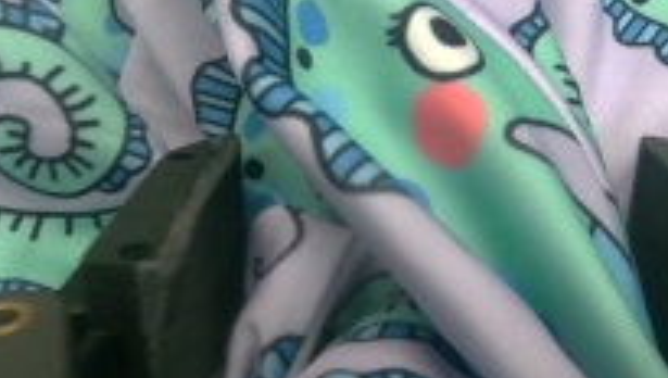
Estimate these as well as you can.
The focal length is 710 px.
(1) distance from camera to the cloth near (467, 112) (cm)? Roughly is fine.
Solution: 7 cm
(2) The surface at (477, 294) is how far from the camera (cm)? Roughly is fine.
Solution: 6 cm
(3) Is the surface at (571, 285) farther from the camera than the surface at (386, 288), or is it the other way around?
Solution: the surface at (386, 288)
